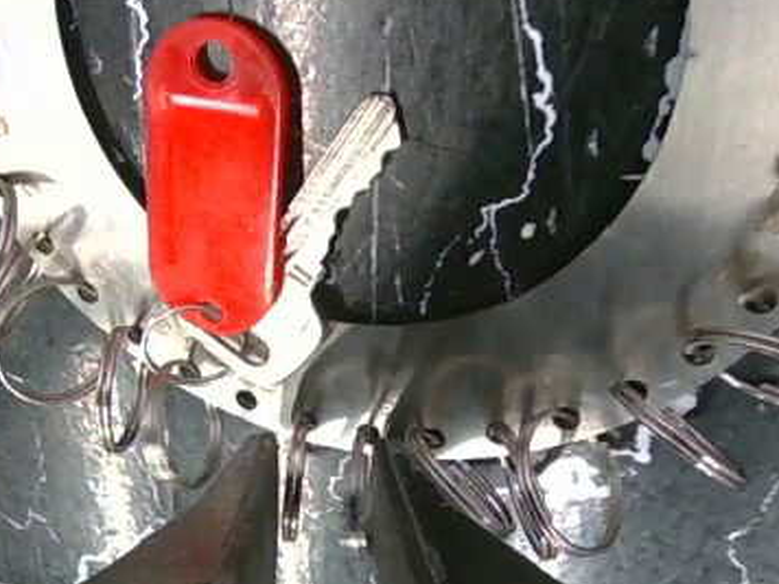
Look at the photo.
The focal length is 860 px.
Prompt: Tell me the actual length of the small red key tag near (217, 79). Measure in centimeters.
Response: 4.8

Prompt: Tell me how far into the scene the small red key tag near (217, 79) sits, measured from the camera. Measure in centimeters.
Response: 12.1

